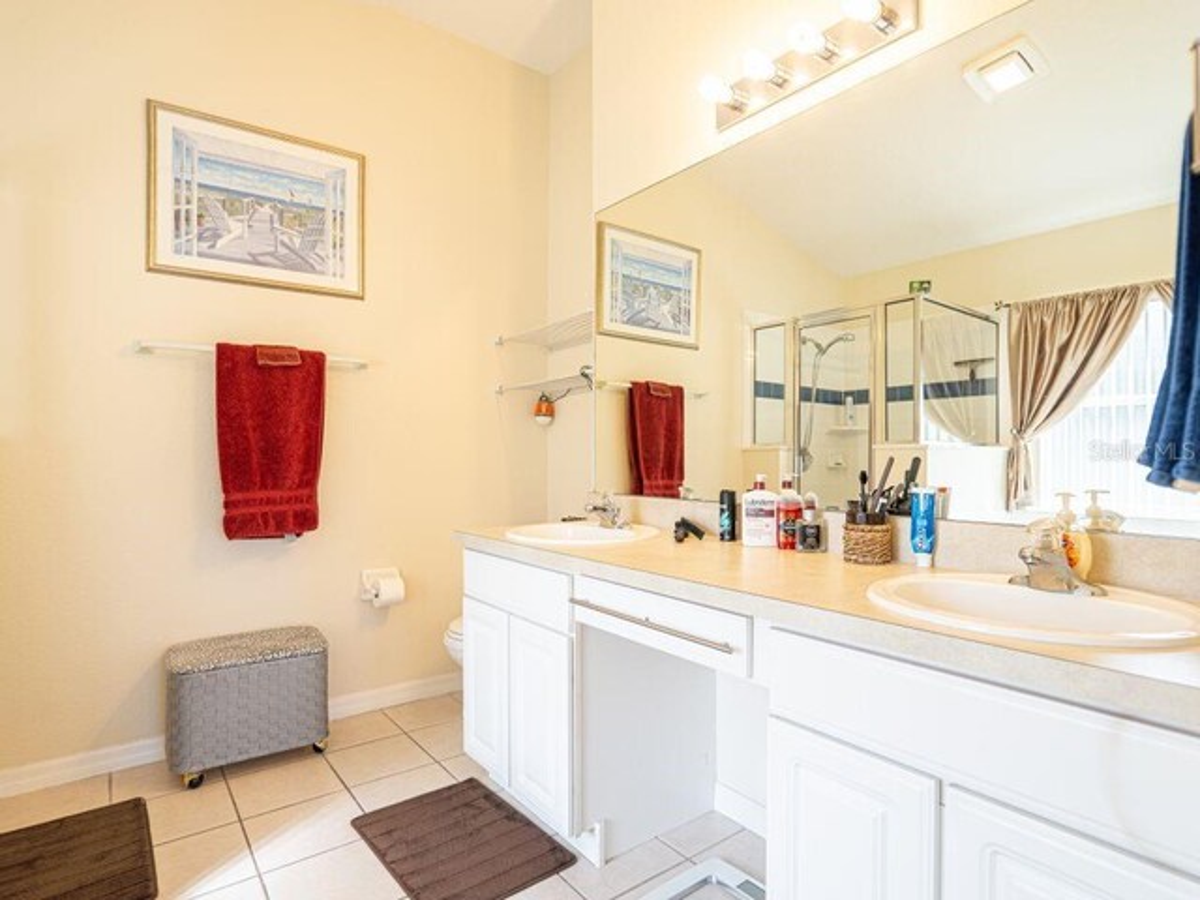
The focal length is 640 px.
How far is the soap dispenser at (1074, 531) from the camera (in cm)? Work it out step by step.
Edge pixels: (1062, 492), (1085, 582)
Physical span: about 17.4 cm
Span in pixels = sqrt((1085 - 1062)^2 + (582 - 492)^2) = 93 px
Distance from the camera = focal length * physical span / span in pixels = 640 * 17.4 / 93 = 119.7 cm
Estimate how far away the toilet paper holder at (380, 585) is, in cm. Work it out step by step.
Edge pixels: (360, 587), (406, 587)
Physical span: about 19.0 cm
Span in pixels = 406 - 360 = 46 px
Distance from the camera = focal length * physical span / span in pixels = 640 * 19.0 / 46 = 264.3 cm
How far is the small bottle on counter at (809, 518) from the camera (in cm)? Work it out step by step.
Edge pixels: (810, 492), (809, 551)
Physical span: about 15.8 cm
Span in pixels = sqrt((810 - 809)^2 + (551 - 492)^2) = 59 px
Distance from the camera = focal length * physical span / span in pixels = 640 * 15.8 / 59 = 171.4 cm
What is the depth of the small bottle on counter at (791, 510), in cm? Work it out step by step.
Edge pixels: (789, 478), (789, 550)
Physical span: about 19.5 cm
Span in pixels = 550 - 478 = 72 px
Distance from the camera = focal length * physical span / span in pixels = 640 * 19.5 / 72 = 173.3 cm
